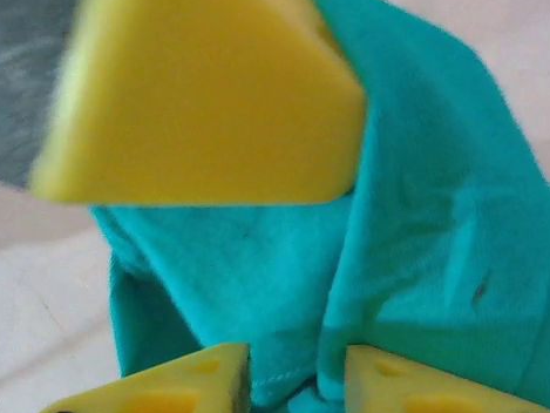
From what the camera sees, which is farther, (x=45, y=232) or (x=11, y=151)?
(x=45, y=232)

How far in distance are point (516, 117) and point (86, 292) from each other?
0.342 meters

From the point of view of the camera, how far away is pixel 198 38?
1.74 inches

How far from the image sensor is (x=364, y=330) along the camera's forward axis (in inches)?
3.44

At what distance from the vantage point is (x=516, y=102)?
13.65 inches

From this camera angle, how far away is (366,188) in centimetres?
7.1

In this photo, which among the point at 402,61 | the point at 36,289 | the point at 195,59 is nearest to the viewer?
the point at 195,59

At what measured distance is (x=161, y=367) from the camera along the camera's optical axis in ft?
0.262

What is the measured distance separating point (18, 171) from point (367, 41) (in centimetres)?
4.8

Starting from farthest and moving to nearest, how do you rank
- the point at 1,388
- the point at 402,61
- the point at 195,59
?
the point at 1,388 → the point at 402,61 → the point at 195,59

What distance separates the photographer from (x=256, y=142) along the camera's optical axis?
0.054m

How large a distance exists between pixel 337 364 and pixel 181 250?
0.038 meters

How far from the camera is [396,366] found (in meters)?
0.079

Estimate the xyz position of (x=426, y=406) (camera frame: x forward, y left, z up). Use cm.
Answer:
(7.1, -2.4, -3.1)

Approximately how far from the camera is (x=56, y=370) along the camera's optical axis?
0.308m

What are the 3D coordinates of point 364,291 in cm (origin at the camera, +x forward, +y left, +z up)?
(8.3, -1.6, -1.5)

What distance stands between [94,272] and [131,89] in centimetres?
32.3

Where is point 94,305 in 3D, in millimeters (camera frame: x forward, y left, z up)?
(326, 126, -69)

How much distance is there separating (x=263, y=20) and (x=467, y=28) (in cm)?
41.2

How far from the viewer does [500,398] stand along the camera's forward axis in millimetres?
68

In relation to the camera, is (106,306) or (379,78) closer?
(379,78)

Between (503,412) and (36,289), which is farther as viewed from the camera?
(36,289)
